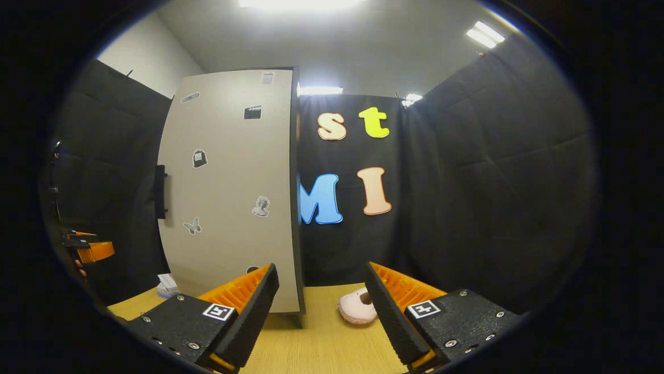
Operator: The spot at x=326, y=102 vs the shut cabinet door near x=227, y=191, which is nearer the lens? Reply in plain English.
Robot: Between the shut cabinet door near x=227, y=191 and the spot at x=326, y=102, the nearer to the camera turns out to be the shut cabinet door near x=227, y=191.
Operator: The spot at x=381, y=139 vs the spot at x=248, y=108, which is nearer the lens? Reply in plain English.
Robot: Between the spot at x=248, y=108 and the spot at x=381, y=139, the nearer to the camera turns out to be the spot at x=248, y=108.
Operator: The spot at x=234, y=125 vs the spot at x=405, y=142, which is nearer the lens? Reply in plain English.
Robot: Between the spot at x=405, y=142 and the spot at x=234, y=125, the nearer to the camera turns out to be the spot at x=234, y=125.
